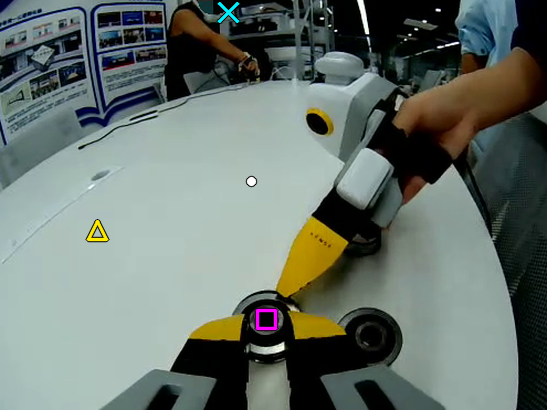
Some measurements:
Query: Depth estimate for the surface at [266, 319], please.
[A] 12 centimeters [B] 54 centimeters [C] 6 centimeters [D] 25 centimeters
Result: [A]
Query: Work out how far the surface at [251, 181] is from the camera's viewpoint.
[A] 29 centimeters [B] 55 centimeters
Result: [A]
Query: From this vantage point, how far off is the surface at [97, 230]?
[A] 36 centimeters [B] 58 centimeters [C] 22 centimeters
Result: [C]
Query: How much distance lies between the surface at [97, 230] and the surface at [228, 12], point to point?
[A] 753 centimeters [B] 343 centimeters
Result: [B]
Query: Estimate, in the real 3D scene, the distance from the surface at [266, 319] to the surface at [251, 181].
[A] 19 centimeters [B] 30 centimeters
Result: [A]
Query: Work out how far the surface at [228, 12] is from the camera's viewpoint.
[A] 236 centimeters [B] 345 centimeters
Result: [A]
